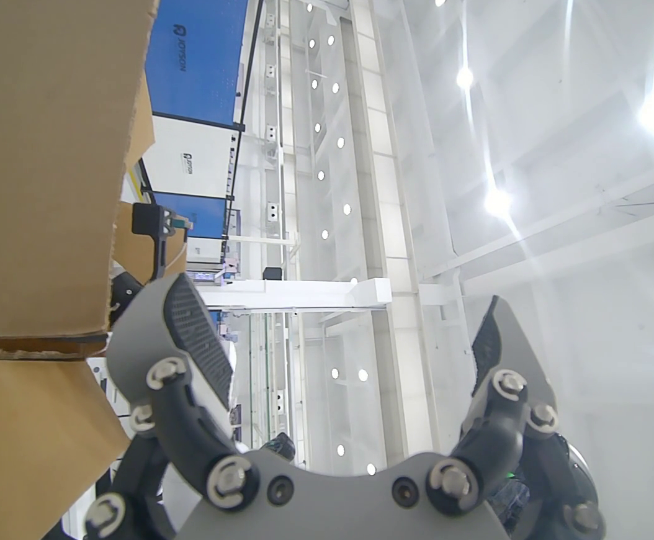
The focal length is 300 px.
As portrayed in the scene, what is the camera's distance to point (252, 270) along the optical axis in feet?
22.369

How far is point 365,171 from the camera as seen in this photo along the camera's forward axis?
6078 millimetres

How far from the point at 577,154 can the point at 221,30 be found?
3819 mm

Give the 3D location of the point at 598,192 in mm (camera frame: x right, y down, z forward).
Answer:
(3004, -875, 3034)

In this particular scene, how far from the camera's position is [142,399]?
0.080m

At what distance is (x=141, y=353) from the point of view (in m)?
0.082

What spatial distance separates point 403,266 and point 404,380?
201.8 cm

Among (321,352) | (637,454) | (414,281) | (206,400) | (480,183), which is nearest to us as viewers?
(206,400)

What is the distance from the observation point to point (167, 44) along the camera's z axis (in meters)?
2.200

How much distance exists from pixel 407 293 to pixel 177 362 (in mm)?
5512

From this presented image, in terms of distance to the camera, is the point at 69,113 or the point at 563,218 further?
the point at 563,218

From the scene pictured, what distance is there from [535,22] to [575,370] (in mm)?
4372

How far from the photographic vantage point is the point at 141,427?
76mm

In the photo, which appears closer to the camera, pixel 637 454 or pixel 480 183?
pixel 637 454

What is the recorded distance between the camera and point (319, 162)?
727.0cm

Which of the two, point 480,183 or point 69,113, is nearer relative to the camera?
point 69,113

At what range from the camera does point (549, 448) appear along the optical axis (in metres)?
0.068

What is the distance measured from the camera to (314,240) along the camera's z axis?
7.202 meters

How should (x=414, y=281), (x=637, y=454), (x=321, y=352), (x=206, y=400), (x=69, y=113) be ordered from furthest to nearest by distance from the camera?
(x=321, y=352), (x=414, y=281), (x=637, y=454), (x=69, y=113), (x=206, y=400)

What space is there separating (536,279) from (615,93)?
2.210 m

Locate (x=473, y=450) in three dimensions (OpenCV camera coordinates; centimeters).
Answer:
(3.3, 4.1, 6.3)

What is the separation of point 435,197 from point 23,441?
5382 millimetres

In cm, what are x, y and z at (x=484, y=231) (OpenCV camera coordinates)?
(231.9, -56.4, 425.0)
